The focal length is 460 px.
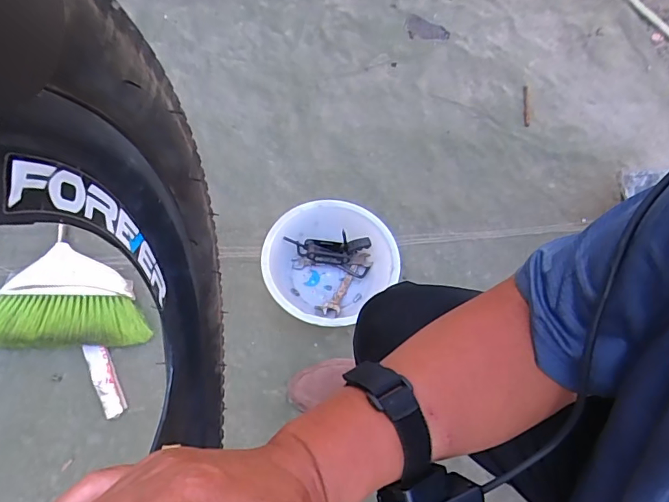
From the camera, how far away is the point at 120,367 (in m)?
0.801

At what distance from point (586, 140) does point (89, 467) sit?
118.5cm

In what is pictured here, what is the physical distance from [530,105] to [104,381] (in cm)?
106.5

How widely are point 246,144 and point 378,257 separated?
40.2cm

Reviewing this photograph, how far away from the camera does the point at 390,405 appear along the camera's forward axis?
0.273 meters

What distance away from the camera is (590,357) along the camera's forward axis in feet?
0.905

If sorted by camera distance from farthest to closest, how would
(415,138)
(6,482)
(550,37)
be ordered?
1. (550,37)
2. (415,138)
3. (6,482)

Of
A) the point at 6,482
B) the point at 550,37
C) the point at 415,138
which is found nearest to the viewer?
the point at 6,482

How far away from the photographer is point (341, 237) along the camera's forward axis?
35.77 inches

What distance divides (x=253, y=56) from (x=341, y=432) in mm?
1094

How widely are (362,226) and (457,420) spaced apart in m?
0.627

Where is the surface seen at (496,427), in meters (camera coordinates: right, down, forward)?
(0.106, 0.115, 0.303)

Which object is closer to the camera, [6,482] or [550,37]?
[6,482]

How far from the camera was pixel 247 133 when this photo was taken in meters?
1.052

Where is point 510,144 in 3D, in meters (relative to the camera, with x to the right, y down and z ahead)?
(0.397, -0.240, 1.046)

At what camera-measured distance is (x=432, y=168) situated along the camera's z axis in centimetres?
101.9

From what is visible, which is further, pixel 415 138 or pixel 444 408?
pixel 415 138

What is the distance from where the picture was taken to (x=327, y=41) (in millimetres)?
1135

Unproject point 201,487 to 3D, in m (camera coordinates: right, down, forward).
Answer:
(-0.058, 0.103, 0.201)

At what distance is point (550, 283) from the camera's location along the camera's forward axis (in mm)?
297

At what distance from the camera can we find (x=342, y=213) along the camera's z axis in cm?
89.3

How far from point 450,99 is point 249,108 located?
0.469 m

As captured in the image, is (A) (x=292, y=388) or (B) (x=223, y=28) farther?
(B) (x=223, y=28)
